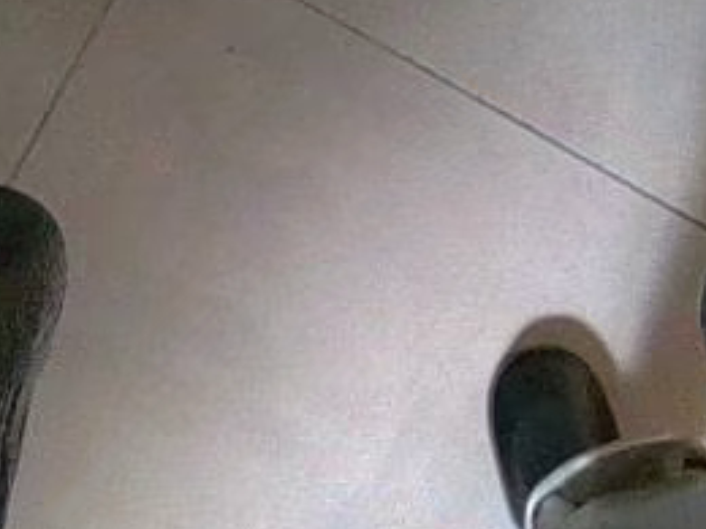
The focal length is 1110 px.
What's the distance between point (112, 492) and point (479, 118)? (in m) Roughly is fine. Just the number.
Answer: 0.31
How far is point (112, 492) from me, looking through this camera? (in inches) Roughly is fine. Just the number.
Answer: 26
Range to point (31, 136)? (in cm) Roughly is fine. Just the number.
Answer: 67
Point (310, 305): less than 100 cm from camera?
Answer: Yes.
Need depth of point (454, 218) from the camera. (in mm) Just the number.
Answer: 642
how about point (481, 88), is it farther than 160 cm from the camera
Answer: No.
